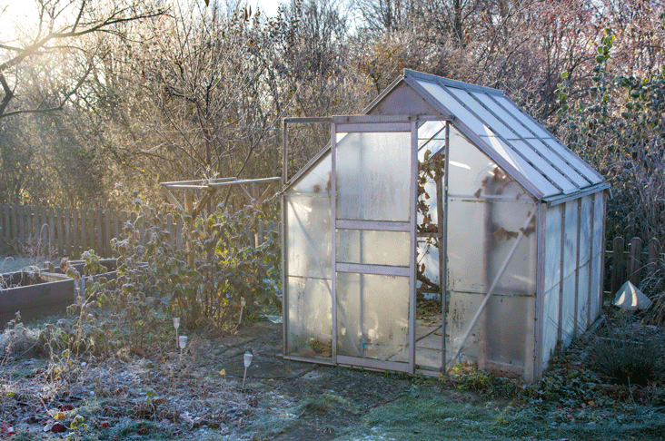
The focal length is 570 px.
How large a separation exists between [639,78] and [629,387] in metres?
6.11

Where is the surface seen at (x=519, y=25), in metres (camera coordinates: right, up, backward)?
(4.71, 4.92, -14.47)

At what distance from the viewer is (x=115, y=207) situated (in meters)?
13.6

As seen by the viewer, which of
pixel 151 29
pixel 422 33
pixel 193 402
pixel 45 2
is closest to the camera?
pixel 193 402

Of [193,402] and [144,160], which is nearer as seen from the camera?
[193,402]

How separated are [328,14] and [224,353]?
1074cm

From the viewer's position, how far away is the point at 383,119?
560cm

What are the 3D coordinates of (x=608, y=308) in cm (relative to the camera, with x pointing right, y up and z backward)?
(397, -126, -825)

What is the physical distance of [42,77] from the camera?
1413 centimetres

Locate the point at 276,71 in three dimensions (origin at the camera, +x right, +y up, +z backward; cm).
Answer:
(-118, 314, -1206)

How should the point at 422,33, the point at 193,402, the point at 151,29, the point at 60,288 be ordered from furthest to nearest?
the point at 422,33, the point at 151,29, the point at 60,288, the point at 193,402

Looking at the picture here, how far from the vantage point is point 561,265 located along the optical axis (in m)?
5.89

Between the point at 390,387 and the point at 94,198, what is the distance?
35.2ft

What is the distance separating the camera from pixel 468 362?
544cm

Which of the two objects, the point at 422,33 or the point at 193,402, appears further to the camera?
the point at 422,33

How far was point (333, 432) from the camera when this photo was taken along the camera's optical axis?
4.48 meters

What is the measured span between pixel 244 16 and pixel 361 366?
6.34 metres

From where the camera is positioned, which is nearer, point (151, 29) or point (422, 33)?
point (151, 29)

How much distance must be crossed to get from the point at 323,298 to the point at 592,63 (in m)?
10.0

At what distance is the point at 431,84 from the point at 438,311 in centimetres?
341

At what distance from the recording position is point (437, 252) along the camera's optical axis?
8.73 meters

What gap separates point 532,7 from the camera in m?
14.5

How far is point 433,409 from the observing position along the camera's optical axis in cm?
485
